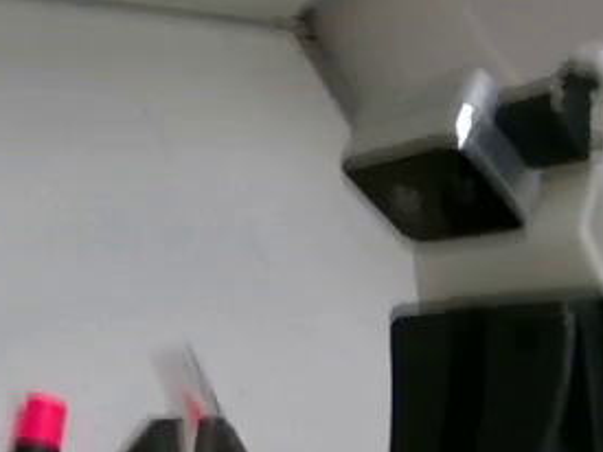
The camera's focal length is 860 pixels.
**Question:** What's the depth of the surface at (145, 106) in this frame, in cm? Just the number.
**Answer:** 74.1

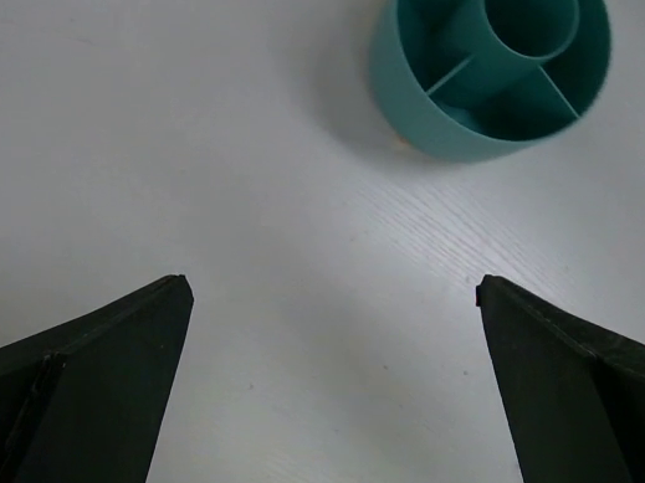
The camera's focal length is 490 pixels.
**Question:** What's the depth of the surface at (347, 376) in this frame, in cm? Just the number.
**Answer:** 36.0

